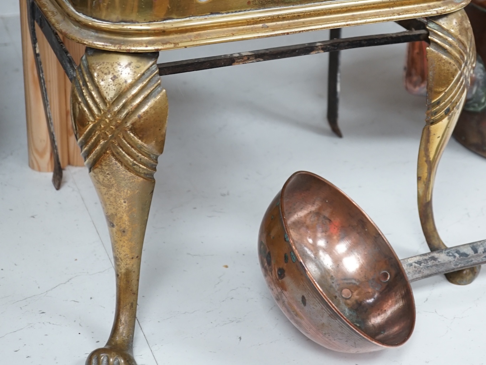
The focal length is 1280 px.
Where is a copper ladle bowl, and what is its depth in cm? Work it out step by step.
Location: (333, 268)
Endpoints: (280, 191), (388, 346)
Apparent size = √((388 − 280)² + (346 − 191)²) = 189 px
Real size ≈ 15.6 cm
Distance = focal length × real size / apparent size = 1280 × 15.6 / 189 = 105.7 cm
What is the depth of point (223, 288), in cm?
110.9
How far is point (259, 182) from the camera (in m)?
1.276
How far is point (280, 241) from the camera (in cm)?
102.5
